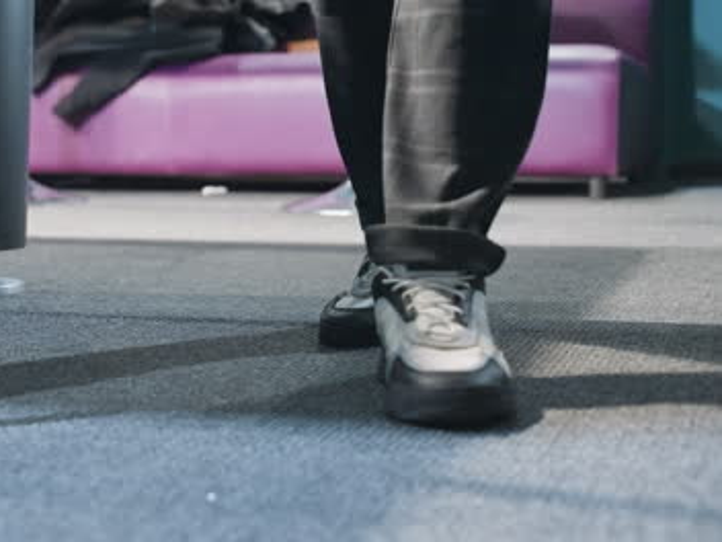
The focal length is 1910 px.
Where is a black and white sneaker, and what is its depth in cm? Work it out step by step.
Location: (439, 350)
Edges: (398, 267), (476, 423)
Apparent size = √((476 - 398)² + (423 - 267)²) = 174 px
True size ≈ 14.2 cm
Distance = focal length × true size / apparent size = 1910 × 14.2 / 174 = 155.9 cm
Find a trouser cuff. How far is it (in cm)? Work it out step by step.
Location: (433, 249)
Edges: (366, 241), (503, 257)
Apparent size = √((503 - 366)² + (257 - 241)²) = 138 px
True size ≈ 11.6 cm
Distance = focal length × true size / apparent size = 1910 × 11.6 / 138 = 160.6 cm
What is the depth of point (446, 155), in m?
1.587
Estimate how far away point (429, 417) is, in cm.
151.3
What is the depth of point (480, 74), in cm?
158.0
